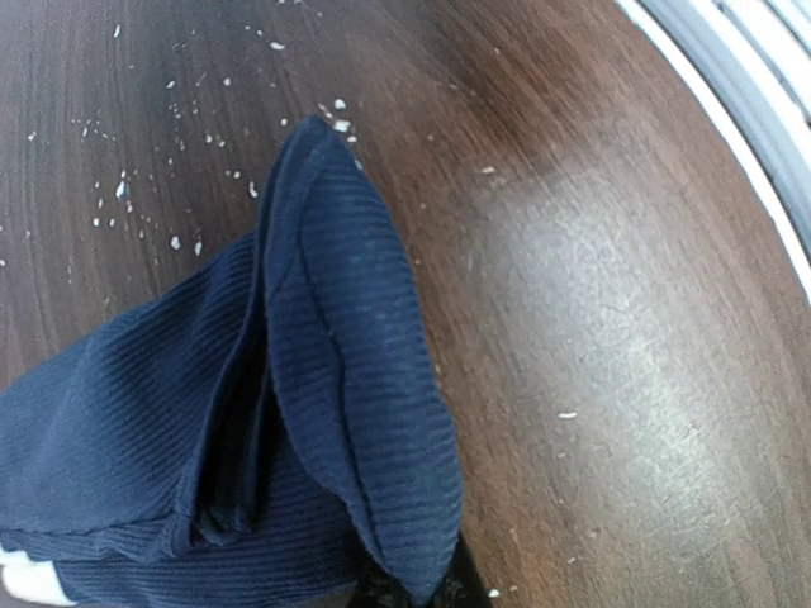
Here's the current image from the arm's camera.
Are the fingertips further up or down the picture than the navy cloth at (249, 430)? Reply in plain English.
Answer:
The fingertips are further down in the picture.
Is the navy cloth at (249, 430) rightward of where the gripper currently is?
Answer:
no
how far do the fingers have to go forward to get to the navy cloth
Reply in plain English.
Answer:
Around 0.8 centimetres forward.
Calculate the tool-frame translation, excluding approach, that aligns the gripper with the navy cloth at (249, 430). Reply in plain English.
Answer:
It's 3.9 centimetres left and 2.6 centimetres up in the gripper's frame.
